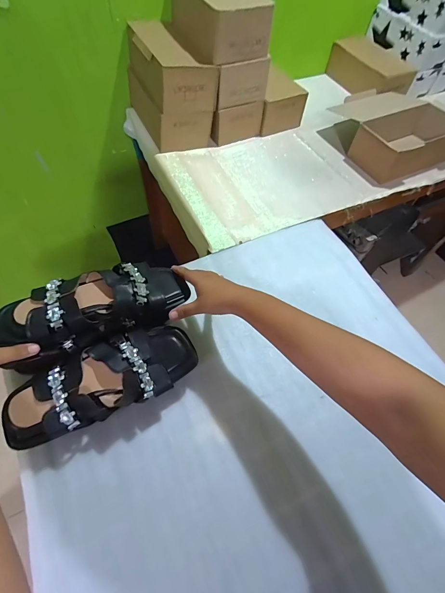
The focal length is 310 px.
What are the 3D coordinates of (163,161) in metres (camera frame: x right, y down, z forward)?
(-0.153, -0.352, 0.799)

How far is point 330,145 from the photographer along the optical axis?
2.994 feet

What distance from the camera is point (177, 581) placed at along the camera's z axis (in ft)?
1.203

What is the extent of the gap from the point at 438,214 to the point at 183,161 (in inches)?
47.02

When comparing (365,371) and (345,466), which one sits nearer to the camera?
(365,371)

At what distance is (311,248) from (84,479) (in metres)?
0.596

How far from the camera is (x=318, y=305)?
59.8 centimetres

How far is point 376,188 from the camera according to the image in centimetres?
80.8

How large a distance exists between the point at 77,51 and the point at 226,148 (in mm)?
443

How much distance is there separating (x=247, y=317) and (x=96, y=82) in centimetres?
86.8

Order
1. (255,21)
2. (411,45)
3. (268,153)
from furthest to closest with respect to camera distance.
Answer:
(411,45) > (268,153) > (255,21)

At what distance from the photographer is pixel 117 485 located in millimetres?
418

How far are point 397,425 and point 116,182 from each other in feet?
3.831

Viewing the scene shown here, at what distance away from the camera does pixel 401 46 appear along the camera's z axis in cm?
101.3

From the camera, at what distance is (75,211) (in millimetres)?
1175

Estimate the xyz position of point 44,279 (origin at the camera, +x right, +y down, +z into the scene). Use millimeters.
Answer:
(-763, -73, 1308)

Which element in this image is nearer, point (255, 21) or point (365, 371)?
point (365, 371)

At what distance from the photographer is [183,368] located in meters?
0.449

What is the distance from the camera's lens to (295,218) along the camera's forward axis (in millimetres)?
737

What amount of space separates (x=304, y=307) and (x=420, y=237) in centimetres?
121.7

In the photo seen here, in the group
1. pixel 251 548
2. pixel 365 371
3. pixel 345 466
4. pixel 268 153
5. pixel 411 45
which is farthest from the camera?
pixel 411 45

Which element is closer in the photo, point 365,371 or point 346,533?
point 365,371

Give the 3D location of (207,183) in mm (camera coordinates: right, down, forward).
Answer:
(-39, -290, 783)
